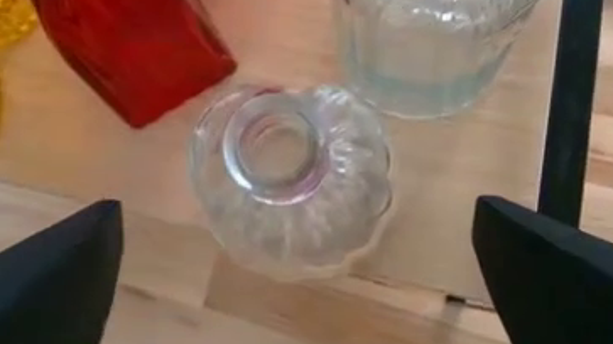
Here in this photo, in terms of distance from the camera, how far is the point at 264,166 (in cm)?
16.1

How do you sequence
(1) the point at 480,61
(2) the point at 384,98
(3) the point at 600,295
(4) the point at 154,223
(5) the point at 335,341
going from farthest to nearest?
(5) the point at 335,341 → (4) the point at 154,223 → (2) the point at 384,98 → (1) the point at 480,61 → (3) the point at 600,295

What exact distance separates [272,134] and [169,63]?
0.192ft

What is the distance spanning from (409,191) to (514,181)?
37mm

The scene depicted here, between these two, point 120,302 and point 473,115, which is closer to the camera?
point 473,115

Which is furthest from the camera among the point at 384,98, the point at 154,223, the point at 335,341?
the point at 335,341

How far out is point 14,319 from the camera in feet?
0.213

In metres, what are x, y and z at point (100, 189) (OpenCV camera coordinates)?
(-0.086, 0.007, 0.221)

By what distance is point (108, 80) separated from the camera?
185mm

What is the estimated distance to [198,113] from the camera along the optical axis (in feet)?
0.731

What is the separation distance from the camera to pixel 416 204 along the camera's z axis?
0.206m

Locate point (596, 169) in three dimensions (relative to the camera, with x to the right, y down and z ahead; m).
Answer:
(0.173, -0.002, 0.348)

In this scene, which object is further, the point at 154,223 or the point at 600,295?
the point at 154,223

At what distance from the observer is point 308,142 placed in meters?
0.160

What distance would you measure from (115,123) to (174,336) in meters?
0.176

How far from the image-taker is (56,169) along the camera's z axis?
225 millimetres

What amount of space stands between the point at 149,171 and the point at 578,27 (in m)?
0.163

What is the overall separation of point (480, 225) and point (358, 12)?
2.80 inches

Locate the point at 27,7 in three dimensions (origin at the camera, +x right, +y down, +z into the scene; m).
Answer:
(-0.126, -0.074, 0.231)

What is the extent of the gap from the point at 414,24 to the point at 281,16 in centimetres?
9.5

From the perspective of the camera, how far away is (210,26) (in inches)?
8.22

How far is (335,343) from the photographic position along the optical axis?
34.1 cm

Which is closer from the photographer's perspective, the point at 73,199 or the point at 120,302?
the point at 73,199
